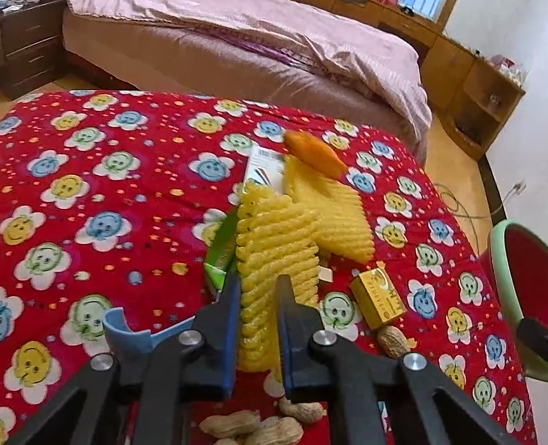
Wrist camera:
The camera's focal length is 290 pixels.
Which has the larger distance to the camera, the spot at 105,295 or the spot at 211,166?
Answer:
the spot at 211,166
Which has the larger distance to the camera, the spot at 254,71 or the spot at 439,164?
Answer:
the spot at 439,164
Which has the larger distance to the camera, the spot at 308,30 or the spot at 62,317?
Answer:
the spot at 308,30
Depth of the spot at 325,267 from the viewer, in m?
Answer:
0.205 meters
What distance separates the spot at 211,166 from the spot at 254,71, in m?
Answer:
0.744 meters
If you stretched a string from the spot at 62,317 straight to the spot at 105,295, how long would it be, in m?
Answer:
0.033 meters
